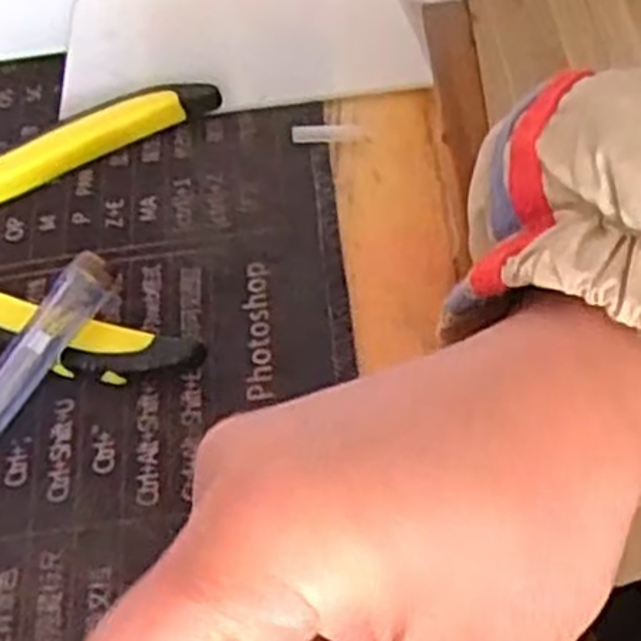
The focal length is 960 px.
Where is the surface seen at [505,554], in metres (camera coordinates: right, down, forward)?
(0.032, 0.040, 0.168)

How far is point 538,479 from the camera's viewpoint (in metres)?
0.171

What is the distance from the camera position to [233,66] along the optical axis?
0.342 meters

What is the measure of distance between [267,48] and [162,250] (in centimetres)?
8.4

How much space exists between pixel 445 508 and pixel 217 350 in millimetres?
140

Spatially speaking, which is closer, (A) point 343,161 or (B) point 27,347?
(B) point 27,347

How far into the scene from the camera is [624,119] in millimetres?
206

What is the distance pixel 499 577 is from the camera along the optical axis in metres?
0.168

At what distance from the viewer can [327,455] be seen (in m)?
0.167

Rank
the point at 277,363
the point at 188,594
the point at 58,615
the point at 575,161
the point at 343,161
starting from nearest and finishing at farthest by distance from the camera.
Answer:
the point at 188,594
the point at 575,161
the point at 58,615
the point at 277,363
the point at 343,161

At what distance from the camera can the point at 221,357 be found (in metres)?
0.292

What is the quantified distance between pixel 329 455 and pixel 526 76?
1428mm

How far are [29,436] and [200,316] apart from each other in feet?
0.201

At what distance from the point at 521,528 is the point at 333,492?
0.112ft

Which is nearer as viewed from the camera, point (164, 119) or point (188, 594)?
point (188, 594)

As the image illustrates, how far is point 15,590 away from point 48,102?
18.5cm

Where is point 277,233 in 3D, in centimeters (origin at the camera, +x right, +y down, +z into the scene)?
(-1.4, -2.9, 31.8)

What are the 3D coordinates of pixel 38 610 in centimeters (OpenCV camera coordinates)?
(-7.3, 7.5, 25.6)

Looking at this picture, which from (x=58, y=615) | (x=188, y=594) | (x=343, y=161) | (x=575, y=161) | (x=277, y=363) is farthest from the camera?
(x=343, y=161)

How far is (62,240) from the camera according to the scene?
32.3 cm

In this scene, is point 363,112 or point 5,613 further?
point 363,112

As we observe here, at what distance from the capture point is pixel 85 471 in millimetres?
274

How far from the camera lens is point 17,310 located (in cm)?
29.5
